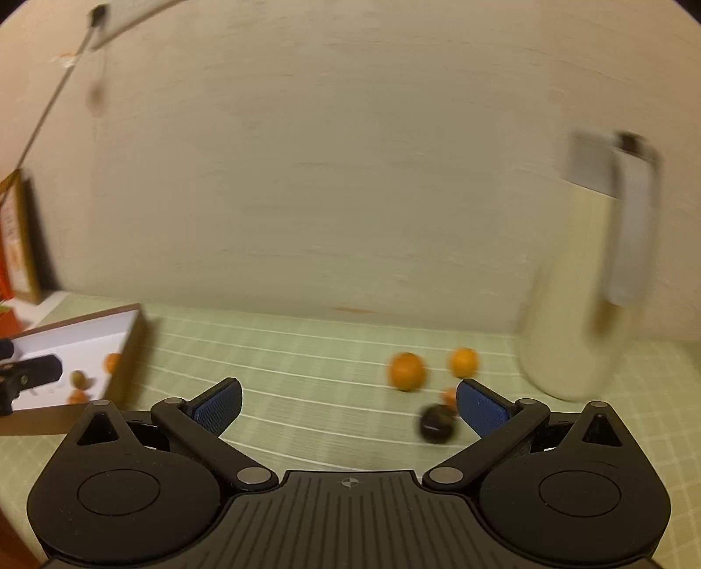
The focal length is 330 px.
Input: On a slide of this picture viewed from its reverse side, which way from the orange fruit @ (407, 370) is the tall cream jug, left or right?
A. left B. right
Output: A
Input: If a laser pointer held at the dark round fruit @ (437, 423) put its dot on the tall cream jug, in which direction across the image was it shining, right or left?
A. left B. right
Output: B
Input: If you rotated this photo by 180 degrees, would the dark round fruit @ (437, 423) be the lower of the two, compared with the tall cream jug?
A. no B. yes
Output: A
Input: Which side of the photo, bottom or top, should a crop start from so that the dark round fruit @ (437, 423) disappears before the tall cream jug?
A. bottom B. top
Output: A
